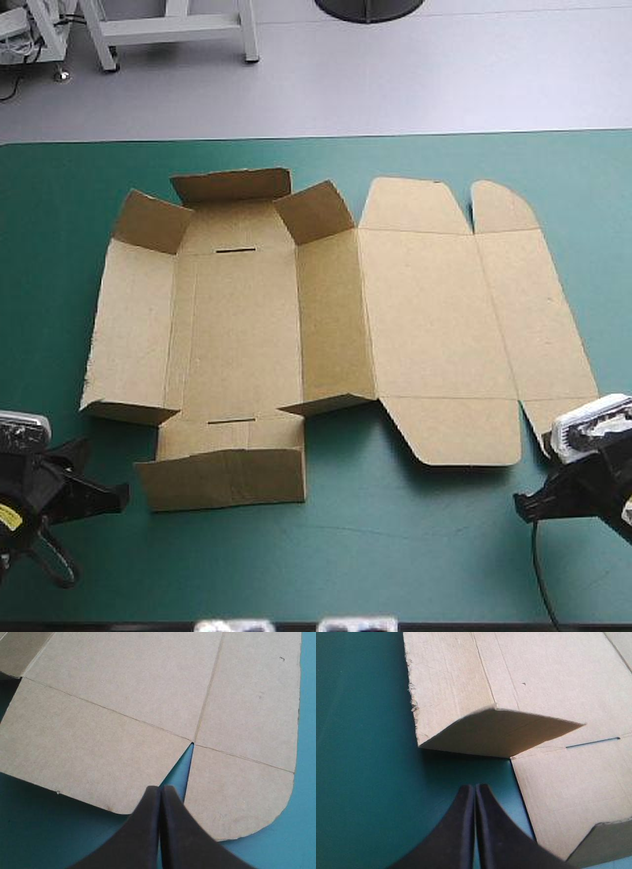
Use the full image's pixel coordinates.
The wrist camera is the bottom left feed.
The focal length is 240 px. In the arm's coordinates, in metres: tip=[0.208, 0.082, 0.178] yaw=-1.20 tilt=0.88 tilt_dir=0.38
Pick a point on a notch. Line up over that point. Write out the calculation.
Notch: pixel (180, 765)
Spot straight below the gripper: (158, 834)
Gap right in the image ~ 0.020 m
Gap up in the image ~ 0.062 m
Image right, in the arm's axes = (cos(yaw), sin(yaw)) = (cos(-1.20), sin(-1.20)) = (0.362, -0.932)
Image up, in the arm's axes = (-sin(yaw), cos(yaw)) = (0.932, 0.362)
Move = gap right * image right + gap up * image up = 0.020 * (0.362, -0.932) + 0.062 * (0.932, 0.362) = (0.065, 0.004) m
Goal = tip + move = (0.208, 0.082) + (0.065, 0.004) = (0.273, 0.086) m
Length of the move = sqrt(0.065**2 + 0.004**2) = 0.065 m
Lined up before moving (within 0.02 m)? 0.065 >= 0.02, so no
